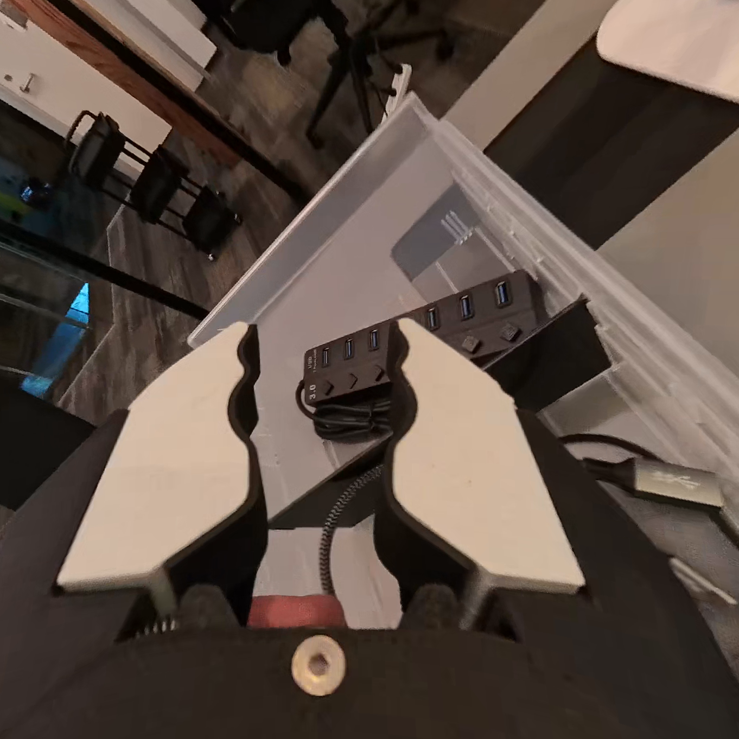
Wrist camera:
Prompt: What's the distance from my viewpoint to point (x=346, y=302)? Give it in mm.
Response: It's roughly 366 mm from the lens.

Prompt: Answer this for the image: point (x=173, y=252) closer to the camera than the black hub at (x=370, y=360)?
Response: no

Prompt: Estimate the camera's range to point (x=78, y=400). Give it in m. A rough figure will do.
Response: 2.83 m, roughly.

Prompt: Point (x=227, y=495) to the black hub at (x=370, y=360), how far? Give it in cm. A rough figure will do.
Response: Looks like 23 cm.

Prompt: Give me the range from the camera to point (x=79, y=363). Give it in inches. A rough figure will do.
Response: It's 120 in away.

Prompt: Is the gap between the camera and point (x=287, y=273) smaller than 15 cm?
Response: no

